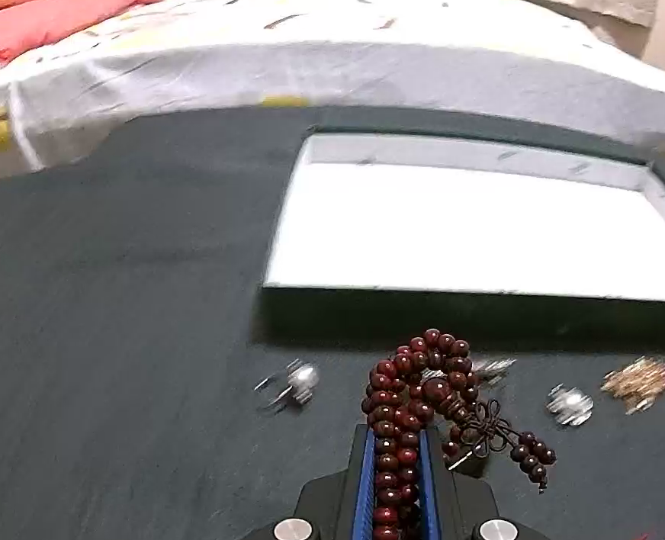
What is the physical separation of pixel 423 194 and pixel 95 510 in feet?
1.02

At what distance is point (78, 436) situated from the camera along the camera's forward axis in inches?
7.90

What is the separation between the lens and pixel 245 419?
0.21 metres

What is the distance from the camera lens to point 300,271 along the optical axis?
29.3 centimetres

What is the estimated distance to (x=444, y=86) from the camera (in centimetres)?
58.0

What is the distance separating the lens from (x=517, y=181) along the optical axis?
39.0cm

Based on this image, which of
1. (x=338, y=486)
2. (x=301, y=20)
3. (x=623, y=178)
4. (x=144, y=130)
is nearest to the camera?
(x=338, y=486)

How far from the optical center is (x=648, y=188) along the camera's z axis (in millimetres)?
373

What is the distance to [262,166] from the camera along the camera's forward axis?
409mm

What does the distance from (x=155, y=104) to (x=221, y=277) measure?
1.545 feet

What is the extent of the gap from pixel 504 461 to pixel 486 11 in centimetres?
117.8

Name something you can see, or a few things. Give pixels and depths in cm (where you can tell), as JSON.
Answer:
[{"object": "silver ring", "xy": [291, 384]}, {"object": "dark grey cloth-covered table", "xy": [55, 367], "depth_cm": 23.5}]

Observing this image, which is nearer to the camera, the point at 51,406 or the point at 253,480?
the point at 253,480

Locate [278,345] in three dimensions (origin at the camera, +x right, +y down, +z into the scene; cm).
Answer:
(-2.9, 3.9, 24.6)

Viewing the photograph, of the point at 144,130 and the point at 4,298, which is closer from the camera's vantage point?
the point at 4,298

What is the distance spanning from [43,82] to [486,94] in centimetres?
70.3

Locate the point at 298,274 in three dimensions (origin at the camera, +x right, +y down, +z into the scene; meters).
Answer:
(-0.021, 0.002, 0.290)

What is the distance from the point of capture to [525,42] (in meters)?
0.64
